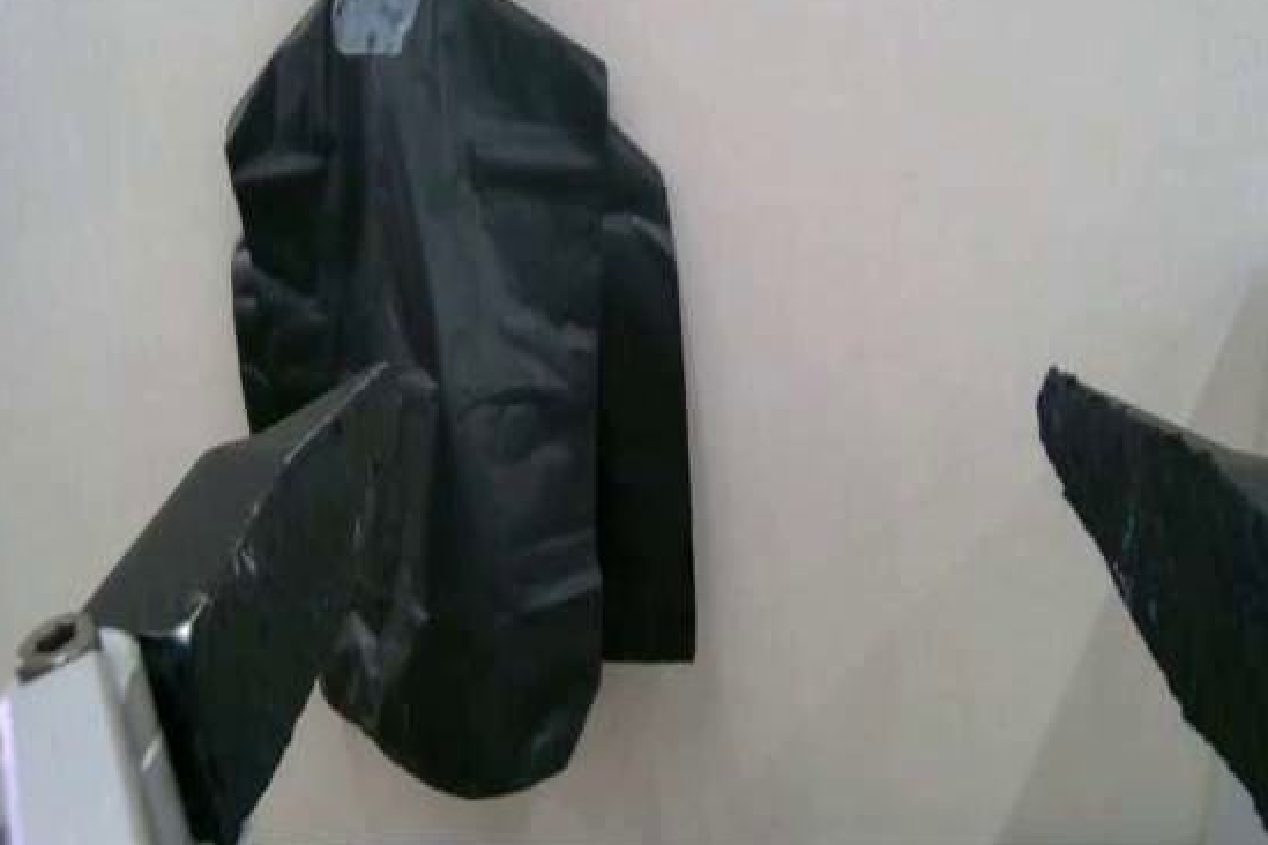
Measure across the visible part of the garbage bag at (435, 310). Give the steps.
Actual span ≈ 30.4 cm
Edge pixels: (236, 335), (676, 280)
Apparent span = √((676 − 236)² + (335 − 280)²) = 443 px
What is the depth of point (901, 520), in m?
0.527
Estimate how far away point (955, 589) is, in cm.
53.5
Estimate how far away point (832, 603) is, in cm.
54.5
